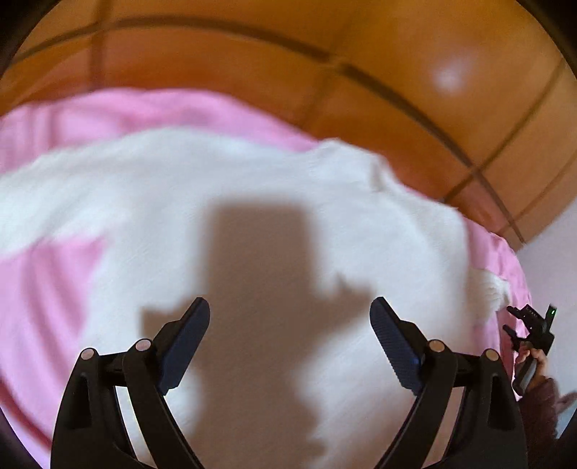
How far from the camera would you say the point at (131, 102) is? About 21.6 centimetres from the camera.
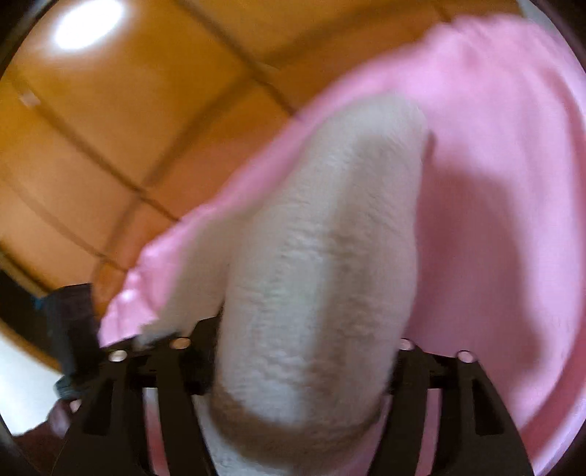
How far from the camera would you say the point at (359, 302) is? About 7.1 centimetres from the camera.
